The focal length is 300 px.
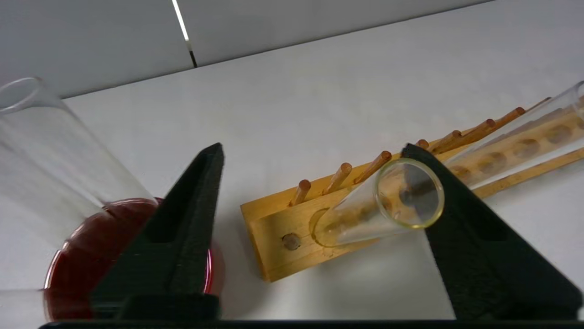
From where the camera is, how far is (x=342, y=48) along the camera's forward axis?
0.331 metres

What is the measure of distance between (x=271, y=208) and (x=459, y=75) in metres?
0.264

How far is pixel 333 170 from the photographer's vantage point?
0.903 ft

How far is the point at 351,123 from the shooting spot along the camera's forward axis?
0.296 meters

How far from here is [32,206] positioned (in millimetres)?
247

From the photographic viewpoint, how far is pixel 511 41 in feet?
1.169

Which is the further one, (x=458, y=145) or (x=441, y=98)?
(x=441, y=98)

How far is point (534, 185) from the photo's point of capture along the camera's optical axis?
285 millimetres

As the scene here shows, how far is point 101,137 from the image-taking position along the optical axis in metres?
0.272

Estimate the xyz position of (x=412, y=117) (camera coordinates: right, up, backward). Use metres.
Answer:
(0.128, 0.046, -0.304)

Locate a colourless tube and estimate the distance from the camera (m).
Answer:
(50, 141), 0.269 m

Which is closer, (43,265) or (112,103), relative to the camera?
(43,265)

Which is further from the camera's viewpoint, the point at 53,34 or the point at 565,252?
the point at 565,252

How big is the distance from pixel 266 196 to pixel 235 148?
5.5 centimetres

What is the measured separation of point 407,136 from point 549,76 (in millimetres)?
203

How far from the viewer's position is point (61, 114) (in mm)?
279

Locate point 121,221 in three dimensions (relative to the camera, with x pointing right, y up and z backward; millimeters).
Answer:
(-97, -34, -168)

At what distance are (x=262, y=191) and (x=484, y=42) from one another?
32.3 cm
